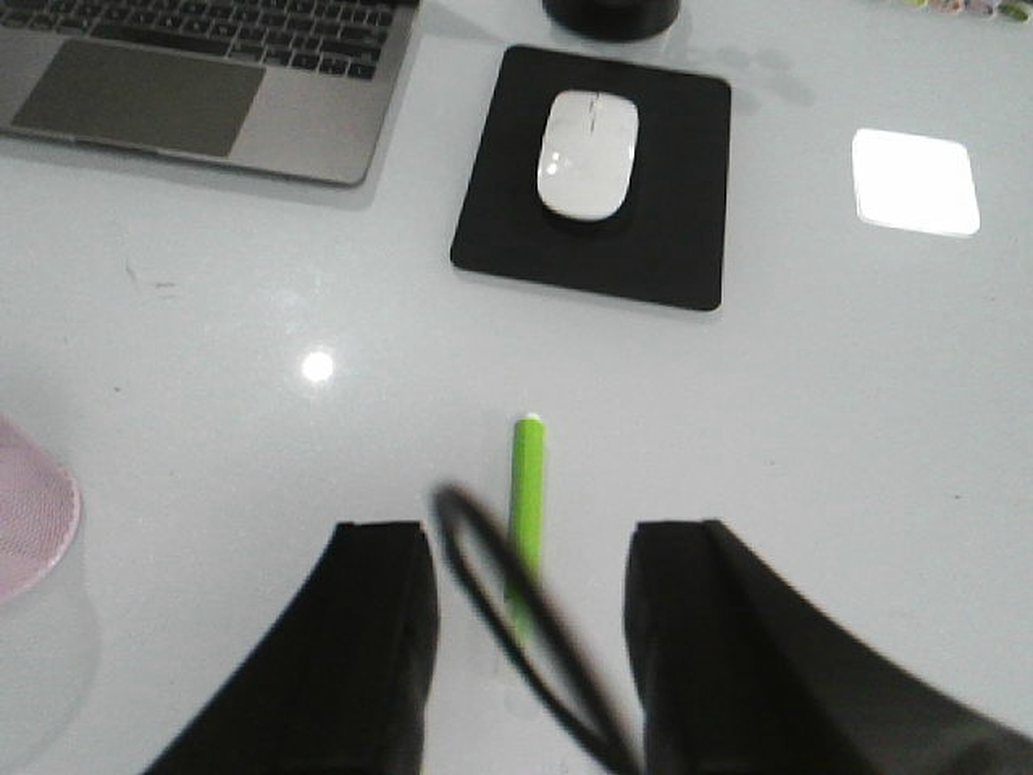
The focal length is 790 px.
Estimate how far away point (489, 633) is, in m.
0.371
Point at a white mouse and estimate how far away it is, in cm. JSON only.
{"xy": [586, 160], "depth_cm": 49.2}
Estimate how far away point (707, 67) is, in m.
0.573
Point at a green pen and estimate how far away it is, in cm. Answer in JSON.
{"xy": [528, 435], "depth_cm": 40.6}
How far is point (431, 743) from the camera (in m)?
0.348
